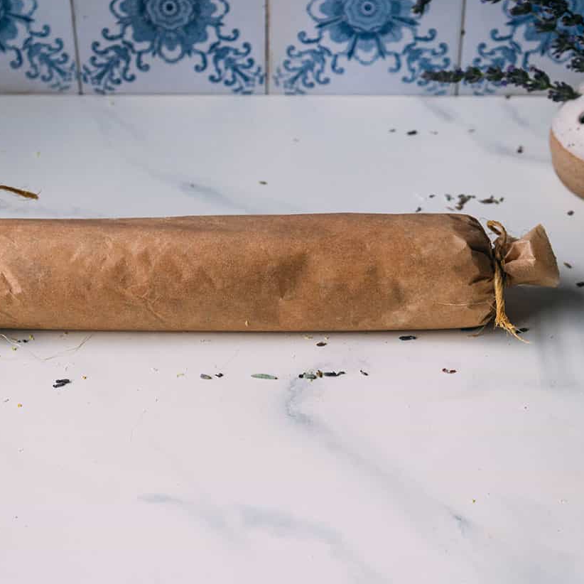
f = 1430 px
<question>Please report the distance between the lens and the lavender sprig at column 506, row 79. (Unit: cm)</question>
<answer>68.8 cm</answer>
